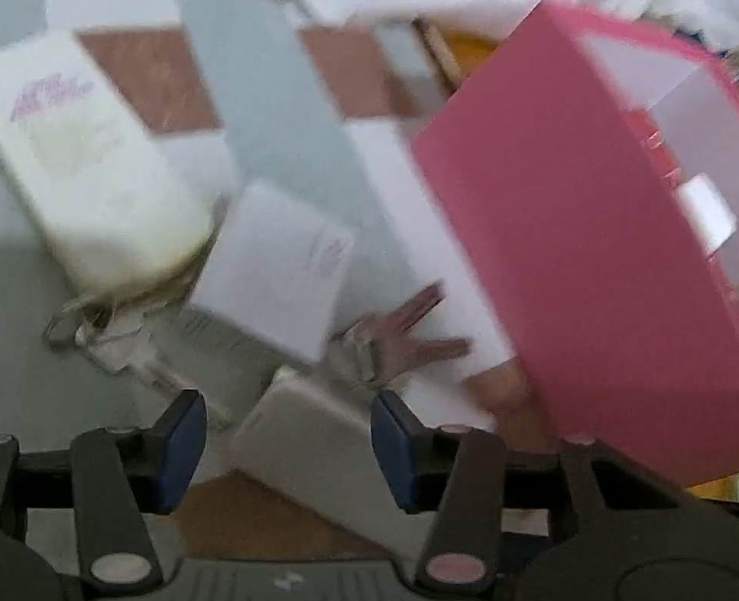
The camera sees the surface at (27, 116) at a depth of 17.4 cm.
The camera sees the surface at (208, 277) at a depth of 17.6 cm.
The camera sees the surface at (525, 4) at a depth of 36.6 cm.
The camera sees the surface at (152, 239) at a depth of 18.1 cm.
